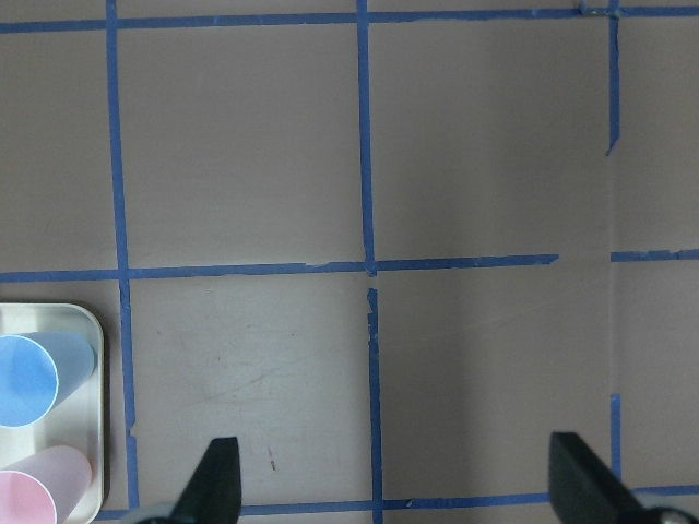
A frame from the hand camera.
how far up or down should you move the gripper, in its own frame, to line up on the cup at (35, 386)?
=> 9 cm down.
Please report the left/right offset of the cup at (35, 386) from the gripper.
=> 31 cm to the left.
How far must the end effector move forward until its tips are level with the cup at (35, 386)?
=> 31 cm.
